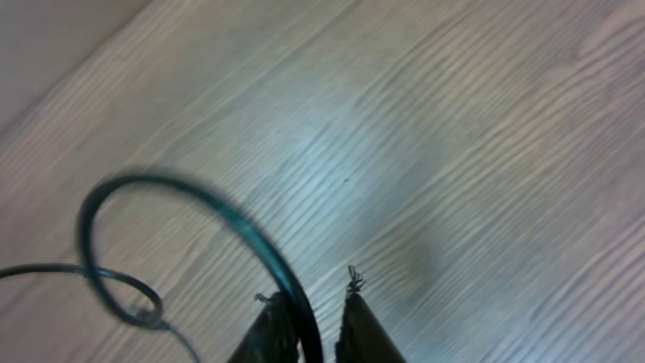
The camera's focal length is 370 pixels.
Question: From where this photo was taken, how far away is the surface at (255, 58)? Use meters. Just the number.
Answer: 0.419

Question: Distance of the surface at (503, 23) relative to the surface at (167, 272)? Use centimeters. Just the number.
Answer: 45.6

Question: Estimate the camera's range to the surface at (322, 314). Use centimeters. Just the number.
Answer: 38.6

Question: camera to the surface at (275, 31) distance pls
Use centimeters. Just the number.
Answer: 41.9

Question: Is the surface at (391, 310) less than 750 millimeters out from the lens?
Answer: Yep.

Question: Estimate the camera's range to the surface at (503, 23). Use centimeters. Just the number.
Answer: 39.5

